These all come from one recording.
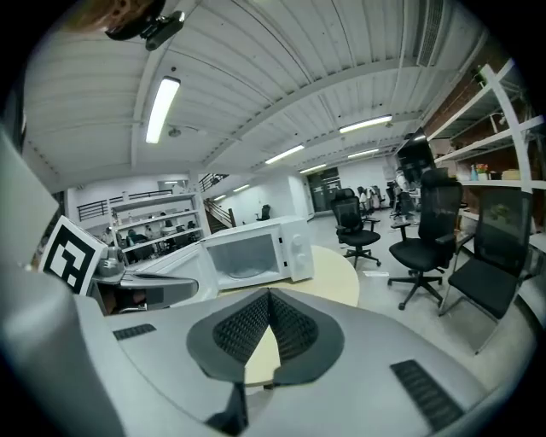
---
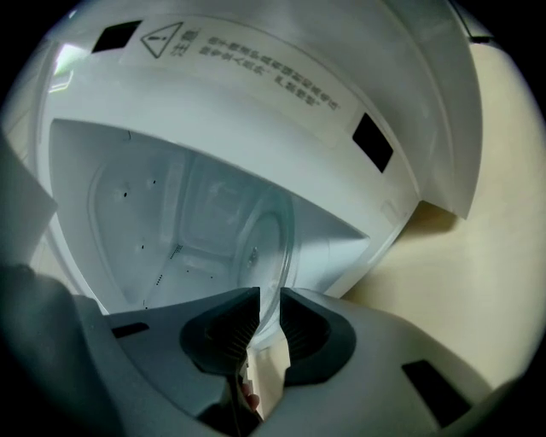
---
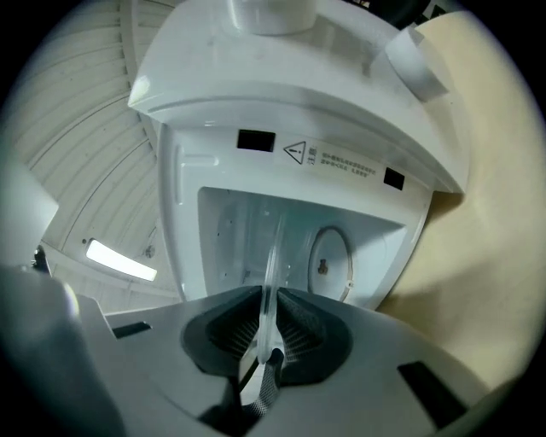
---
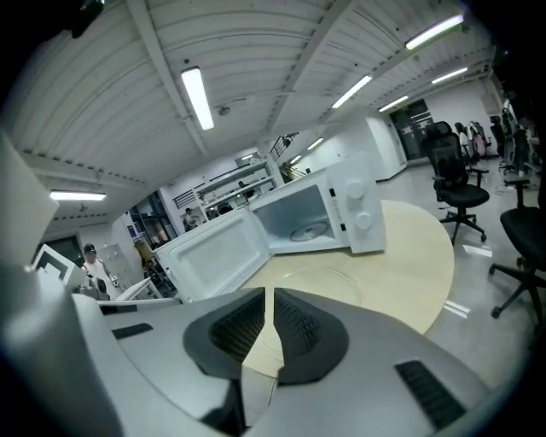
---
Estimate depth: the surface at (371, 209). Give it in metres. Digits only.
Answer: 0.25
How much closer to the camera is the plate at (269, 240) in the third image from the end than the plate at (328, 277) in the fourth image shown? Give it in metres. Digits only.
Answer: 0.12
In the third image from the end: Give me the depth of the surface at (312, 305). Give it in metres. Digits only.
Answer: 0.07
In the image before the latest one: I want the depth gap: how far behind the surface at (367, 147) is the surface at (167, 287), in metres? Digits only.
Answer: 2.06
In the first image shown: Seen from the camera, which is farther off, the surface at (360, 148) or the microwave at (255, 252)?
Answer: surface at (360, 148)
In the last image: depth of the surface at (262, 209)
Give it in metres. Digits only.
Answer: 0.57
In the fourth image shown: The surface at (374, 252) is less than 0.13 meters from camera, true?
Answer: No
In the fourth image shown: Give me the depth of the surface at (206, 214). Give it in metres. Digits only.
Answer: 2.77
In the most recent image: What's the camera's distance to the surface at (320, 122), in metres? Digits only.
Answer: 3.53
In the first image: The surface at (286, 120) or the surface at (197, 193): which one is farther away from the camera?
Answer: surface at (197, 193)
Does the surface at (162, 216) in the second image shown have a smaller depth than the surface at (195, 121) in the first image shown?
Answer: Yes
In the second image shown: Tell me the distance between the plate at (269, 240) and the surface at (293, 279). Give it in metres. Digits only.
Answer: 0.08
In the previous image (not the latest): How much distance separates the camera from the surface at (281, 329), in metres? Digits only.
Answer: 0.09
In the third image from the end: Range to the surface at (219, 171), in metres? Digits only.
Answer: 0.25
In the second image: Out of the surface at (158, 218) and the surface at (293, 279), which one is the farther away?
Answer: surface at (158, 218)
